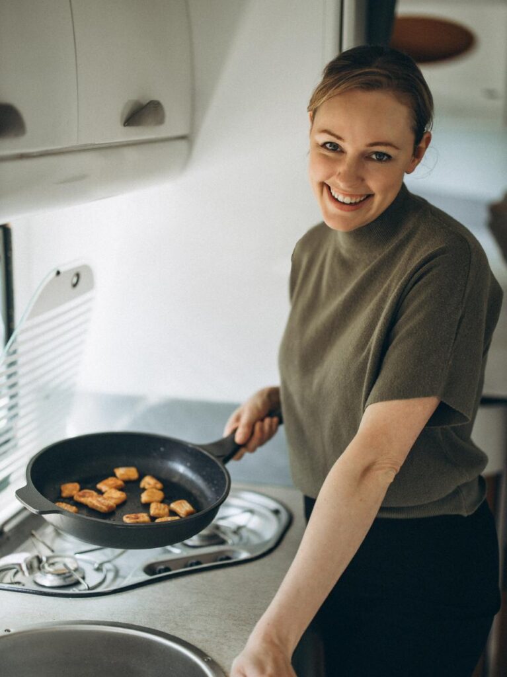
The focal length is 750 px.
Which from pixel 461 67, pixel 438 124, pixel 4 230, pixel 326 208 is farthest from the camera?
pixel 461 67

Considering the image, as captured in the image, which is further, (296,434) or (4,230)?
(4,230)

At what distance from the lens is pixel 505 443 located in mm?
1669

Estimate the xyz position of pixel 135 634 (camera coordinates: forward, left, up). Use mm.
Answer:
(1040, 163, -408)

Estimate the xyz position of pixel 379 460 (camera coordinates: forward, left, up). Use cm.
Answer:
(89, -15, -14)

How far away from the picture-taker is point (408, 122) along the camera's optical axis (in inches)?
37.5

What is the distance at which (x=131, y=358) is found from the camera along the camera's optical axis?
1.63 m

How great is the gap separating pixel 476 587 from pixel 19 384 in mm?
800

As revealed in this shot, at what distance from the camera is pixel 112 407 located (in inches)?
65.2

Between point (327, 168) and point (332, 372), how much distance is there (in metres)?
0.29

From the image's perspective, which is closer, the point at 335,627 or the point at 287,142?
the point at 335,627

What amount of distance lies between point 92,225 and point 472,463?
0.91 meters

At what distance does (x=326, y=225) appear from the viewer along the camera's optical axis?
4.05 feet

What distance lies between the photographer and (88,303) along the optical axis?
150 centimetres

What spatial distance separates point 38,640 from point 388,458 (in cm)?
55

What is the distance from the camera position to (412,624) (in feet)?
3.56

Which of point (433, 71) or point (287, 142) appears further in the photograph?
point (433, 71)

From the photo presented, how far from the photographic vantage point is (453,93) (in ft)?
7.89

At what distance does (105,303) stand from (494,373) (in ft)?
2.83

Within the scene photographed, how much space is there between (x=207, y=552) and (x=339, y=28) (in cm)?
95

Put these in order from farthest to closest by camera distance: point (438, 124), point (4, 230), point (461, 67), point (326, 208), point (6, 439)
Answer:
1. point (461, 67)
2. point (438, 124)
3. point (4, 230)
4. point (6, 439)
5. point (326, 208)

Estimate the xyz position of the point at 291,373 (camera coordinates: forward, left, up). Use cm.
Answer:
(120, -6, -6)

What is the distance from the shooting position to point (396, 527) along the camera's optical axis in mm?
1078
